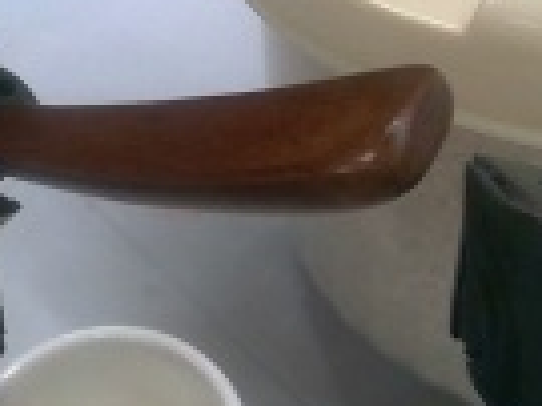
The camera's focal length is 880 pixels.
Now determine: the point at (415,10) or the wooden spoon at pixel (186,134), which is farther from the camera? the point at (415,10)
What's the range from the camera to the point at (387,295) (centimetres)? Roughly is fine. roughly 22 centimetres
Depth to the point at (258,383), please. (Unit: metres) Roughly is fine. roughly 0.27 metres
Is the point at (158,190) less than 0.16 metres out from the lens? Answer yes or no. yes
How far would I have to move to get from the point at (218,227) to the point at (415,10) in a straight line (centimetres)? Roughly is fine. roughly 18 centimetres
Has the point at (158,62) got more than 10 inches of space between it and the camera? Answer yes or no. yes
